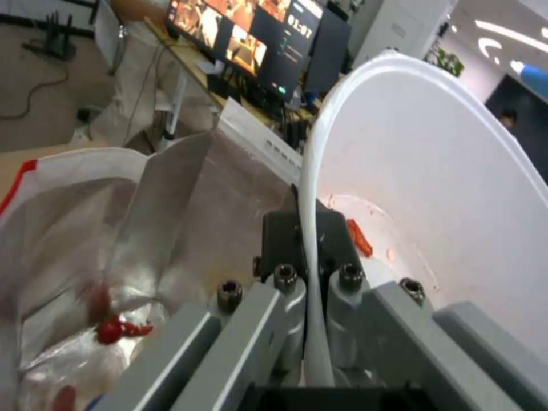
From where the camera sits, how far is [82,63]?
7.759 feet

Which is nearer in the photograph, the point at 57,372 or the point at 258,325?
the point at 258,325

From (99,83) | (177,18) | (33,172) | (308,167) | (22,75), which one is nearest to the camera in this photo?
(308,167)

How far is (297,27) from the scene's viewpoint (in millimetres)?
1265

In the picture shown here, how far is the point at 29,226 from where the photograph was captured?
22.4cm

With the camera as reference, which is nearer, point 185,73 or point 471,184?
point 471,184

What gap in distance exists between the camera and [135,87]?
4.971ft

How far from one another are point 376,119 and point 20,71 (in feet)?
8.564

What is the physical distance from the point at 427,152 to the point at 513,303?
0.358 ft

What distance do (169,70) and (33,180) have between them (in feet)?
4.339

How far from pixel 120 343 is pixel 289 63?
45.85 inches

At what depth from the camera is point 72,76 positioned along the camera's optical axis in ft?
7.187

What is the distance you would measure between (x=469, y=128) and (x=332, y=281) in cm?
18.2

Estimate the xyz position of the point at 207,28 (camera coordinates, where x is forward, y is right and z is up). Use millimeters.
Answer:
(1181, -281, 574)

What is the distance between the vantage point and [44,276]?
27.4 centimetres

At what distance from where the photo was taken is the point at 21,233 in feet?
0.714

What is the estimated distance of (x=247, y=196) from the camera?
0.372 m

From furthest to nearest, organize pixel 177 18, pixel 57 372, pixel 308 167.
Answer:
1. pixel 177 18
2. pixel 57 372
3. pixel 308 167

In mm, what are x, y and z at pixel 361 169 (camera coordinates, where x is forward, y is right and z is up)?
(226, 72, 23)

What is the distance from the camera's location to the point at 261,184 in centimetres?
36.1

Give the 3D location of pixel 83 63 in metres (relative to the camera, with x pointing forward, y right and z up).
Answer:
(2.372, -1.639, 0.932)

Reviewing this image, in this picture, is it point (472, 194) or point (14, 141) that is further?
point (14, 141)

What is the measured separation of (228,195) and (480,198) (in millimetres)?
275
